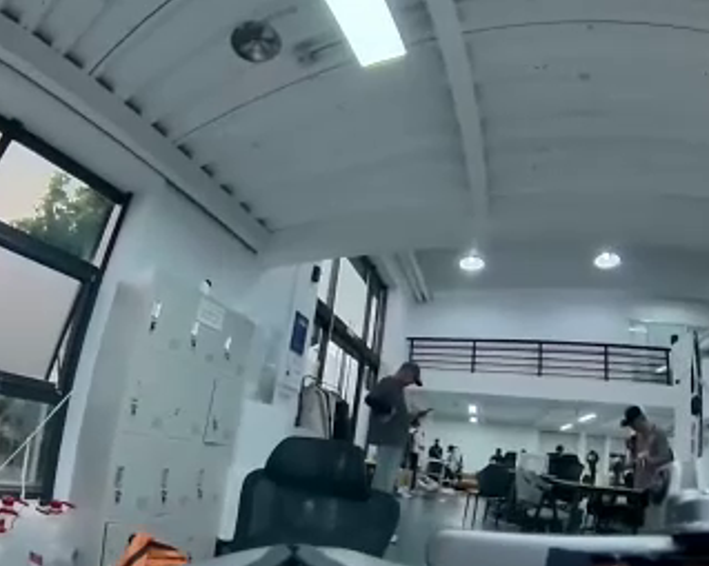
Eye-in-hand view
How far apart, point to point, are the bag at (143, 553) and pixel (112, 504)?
105 centimeters
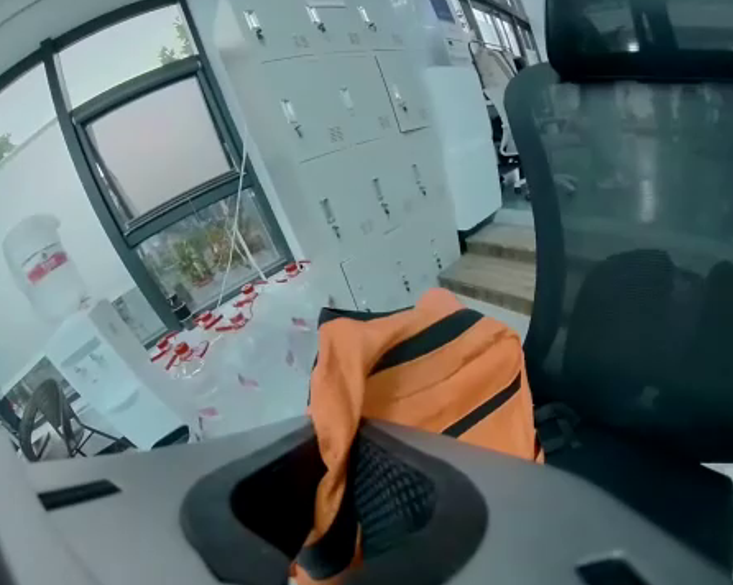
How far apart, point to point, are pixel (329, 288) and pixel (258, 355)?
55 centimeters
